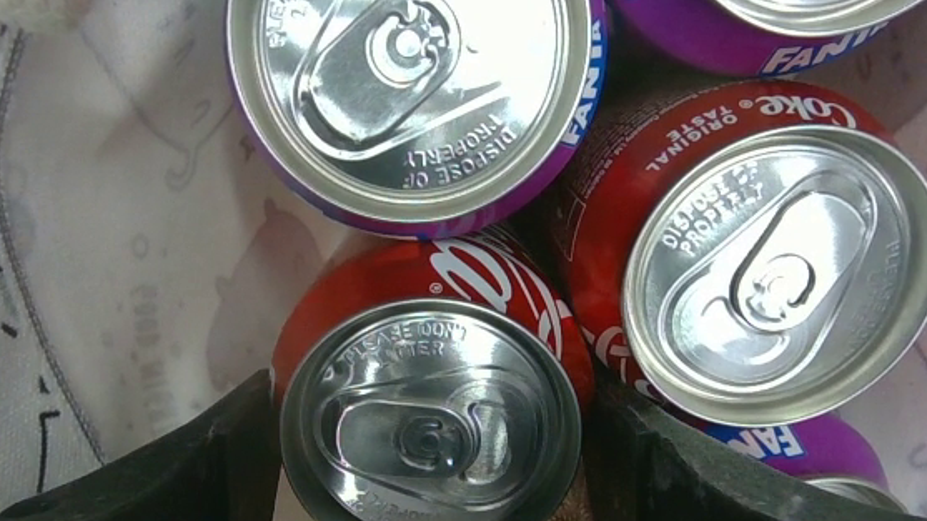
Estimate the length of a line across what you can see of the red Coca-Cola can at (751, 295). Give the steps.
Physical size ≈ 6.0 cm
Edges: (730, 85), (765, 424)
Size in the image = √((765 - 730)² + (424 - 85)²) = 341 px
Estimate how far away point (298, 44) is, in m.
0.10
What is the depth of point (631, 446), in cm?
10.6
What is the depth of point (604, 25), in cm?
9.8
